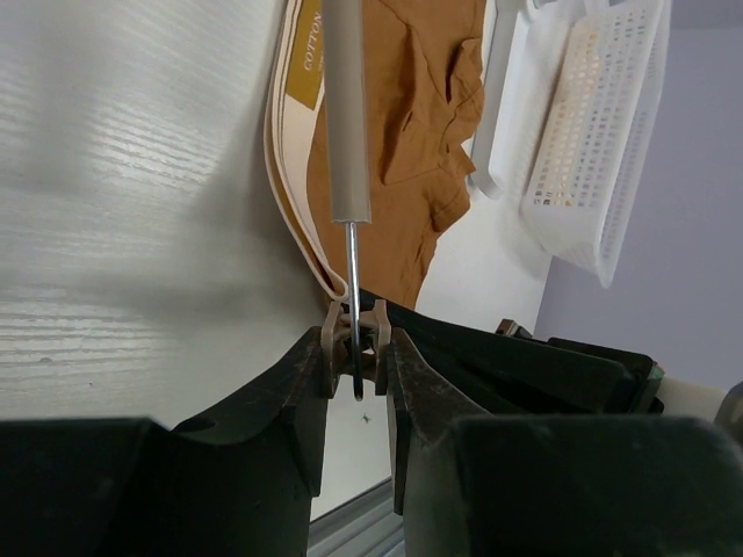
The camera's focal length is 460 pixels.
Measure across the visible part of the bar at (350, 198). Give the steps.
Actual size ≈ 1.1 cm
Endpoints: (331, 200), (370, 198)
Apparent size = √((370 - 331)² + (200 - 198)²) = 39 px
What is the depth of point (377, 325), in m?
0.139
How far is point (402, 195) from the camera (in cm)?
32.3
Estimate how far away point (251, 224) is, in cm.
22.2
